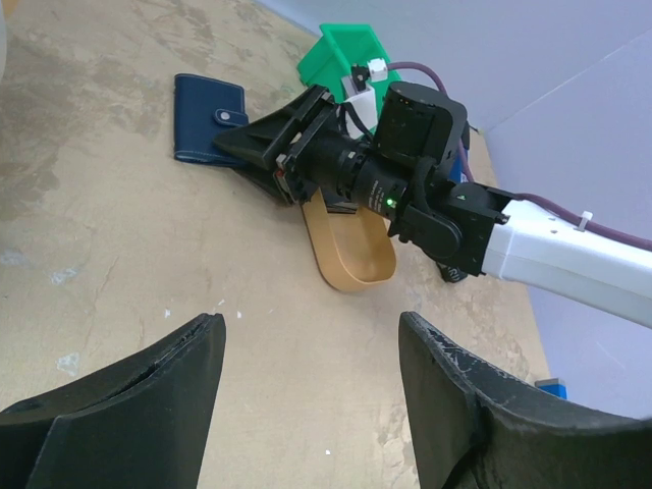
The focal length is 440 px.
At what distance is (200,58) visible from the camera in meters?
0.53

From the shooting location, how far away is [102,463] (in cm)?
6.8

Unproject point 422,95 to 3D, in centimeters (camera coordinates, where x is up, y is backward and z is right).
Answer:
(12.1, -35.6, 7.9)

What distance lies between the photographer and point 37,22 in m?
0.42

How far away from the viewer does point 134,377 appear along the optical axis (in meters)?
0.09

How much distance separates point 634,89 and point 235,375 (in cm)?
86.1

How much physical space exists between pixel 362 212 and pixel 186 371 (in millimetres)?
495

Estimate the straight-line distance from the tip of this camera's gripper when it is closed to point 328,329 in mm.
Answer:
357

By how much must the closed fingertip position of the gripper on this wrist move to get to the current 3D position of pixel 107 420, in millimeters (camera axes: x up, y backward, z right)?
(-1, 79, -30)

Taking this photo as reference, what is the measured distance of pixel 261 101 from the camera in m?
0.57

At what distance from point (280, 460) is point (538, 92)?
2.923 feet

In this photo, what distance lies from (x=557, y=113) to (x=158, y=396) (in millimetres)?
1008

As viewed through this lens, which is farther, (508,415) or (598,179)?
(598,179)

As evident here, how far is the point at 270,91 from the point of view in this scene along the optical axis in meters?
0.59

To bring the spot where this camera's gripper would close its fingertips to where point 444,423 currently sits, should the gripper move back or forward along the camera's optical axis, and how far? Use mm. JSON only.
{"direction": "back", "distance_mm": 59}

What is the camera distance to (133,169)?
0.42 metres

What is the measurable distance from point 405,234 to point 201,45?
359 millimetres

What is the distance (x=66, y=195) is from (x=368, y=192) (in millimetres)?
261

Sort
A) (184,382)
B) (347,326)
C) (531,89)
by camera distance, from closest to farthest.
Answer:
(184,382)
(347,326)
(531,89)

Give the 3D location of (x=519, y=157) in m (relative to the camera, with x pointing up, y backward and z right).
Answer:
(0.190, -0.950, 0.423)

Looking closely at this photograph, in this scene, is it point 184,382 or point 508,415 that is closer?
point 508,415

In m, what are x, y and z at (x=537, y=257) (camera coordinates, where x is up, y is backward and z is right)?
(-0.010, -0.338, 0.166)

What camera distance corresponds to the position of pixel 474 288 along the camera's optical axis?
2.380ft

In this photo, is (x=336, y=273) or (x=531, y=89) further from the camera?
(x=531, y=89)

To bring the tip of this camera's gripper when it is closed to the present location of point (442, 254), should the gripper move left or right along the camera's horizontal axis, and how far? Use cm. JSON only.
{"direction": "right", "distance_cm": 10.4}

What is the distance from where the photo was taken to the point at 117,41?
464mm

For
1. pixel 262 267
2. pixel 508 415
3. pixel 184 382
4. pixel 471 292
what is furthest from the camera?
pixel 471 292
